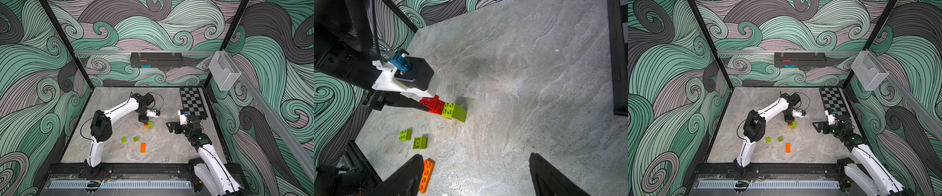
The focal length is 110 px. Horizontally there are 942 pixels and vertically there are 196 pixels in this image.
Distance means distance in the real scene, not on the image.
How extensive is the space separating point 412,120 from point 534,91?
0.396m

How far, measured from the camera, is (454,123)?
307mm

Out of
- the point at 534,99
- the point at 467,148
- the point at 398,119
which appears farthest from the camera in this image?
the point at 398,119

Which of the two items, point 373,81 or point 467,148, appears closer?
point 373,81

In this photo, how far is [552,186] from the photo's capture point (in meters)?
0.072

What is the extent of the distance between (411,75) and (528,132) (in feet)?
0.729

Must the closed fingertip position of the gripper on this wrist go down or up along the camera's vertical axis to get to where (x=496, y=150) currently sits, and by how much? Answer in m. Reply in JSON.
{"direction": "down", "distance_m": 0.055}

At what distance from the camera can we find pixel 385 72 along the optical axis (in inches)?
6.32

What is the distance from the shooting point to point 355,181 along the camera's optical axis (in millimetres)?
371

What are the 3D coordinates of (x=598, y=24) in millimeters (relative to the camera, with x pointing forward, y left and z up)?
(225, -256, 138)

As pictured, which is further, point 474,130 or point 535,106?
point 474,130

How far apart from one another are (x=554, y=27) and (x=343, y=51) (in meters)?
0.408

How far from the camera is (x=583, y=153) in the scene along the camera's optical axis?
0.573ft

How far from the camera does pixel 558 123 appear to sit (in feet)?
0.666

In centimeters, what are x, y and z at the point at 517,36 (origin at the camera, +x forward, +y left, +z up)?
(31.3, -12.4, 16.0)

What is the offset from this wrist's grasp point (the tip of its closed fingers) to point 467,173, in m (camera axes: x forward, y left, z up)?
(0.149, 0.015, -0.107)

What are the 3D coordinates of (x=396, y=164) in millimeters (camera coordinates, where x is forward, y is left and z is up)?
(354, 249, -203)

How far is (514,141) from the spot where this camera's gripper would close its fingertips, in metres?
0.157

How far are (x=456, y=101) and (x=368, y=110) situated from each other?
626 mm

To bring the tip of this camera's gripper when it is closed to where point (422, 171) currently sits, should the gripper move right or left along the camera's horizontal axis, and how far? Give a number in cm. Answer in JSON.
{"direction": "left", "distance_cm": 4.9}

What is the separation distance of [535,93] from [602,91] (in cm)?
10.0

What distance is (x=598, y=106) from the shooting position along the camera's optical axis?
185 millimetres

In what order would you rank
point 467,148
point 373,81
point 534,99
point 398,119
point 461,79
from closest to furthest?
point 373,81, point 534,99, point 467,148, point 461,79, point 398,119

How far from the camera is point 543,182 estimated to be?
3.16 inches

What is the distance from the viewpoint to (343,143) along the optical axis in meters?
0.565

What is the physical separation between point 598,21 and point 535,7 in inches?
6.09
